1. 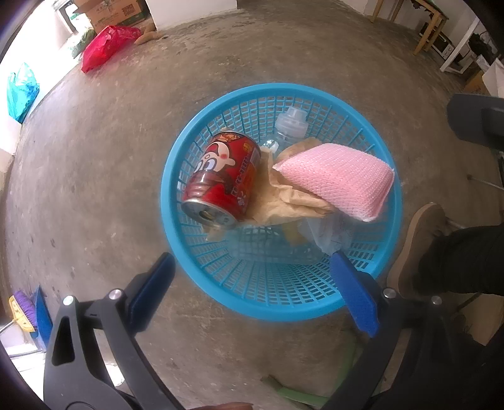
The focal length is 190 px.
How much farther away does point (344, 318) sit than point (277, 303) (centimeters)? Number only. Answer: 17.1
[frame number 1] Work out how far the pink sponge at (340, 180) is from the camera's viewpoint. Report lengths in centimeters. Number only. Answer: 14.6
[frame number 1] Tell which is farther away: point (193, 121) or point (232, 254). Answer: point (232, 254)
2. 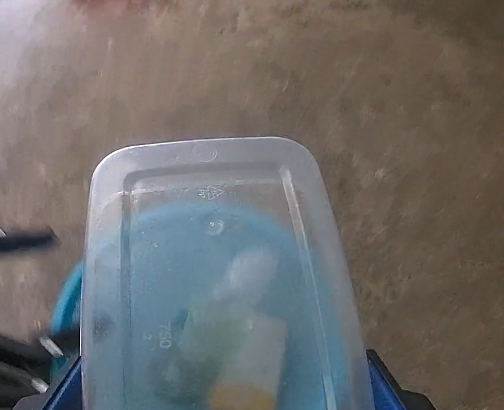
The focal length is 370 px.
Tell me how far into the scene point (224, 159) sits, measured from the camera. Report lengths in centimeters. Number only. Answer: 13.9
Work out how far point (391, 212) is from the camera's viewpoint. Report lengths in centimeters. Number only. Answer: 52.6
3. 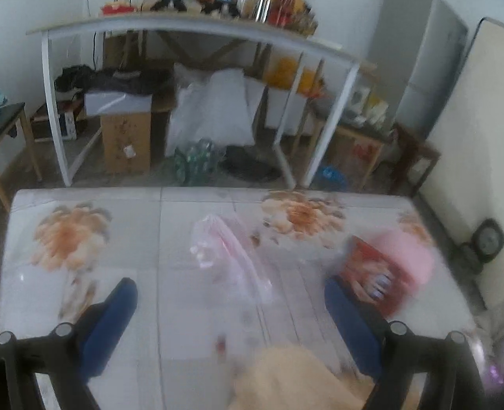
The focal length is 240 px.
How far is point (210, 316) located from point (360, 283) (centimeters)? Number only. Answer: 14.4
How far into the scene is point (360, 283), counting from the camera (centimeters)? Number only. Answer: 20.4
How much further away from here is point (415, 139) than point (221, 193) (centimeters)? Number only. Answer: 95.7
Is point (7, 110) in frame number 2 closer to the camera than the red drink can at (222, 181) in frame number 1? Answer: No
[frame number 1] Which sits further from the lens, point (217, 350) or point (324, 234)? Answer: point (217, 350)
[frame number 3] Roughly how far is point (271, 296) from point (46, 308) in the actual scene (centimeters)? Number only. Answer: 23.1
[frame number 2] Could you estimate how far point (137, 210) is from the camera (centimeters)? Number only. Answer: 12.5
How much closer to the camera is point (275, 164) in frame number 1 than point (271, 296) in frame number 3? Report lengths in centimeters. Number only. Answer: 3.3
